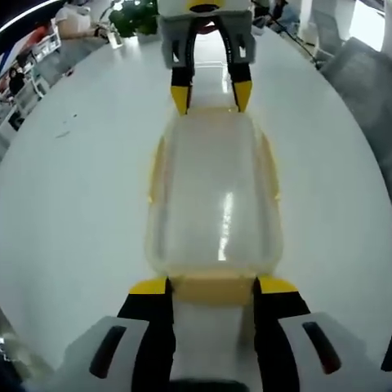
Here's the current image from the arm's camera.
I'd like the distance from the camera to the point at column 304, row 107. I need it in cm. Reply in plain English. The estimated depth of the point at column 304, row 107 from the camera is 22 centimetres.
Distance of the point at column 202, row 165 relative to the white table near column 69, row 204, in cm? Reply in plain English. The estimated distance from the point at column 202, row 165 to the white table near column 69, row 204 is 19 centimetres.
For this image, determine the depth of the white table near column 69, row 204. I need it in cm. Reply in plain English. The white table near column 69, row 204 lies at roughly 19 centimetres from the camera.
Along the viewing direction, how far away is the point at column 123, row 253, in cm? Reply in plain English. The distance from the camera to the point at column 123, row 253 is 16 centimetres.
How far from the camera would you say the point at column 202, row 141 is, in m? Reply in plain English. The point at column 202, row 141 is at a depth of 0.18 metres.
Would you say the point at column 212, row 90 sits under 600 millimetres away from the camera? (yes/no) yes
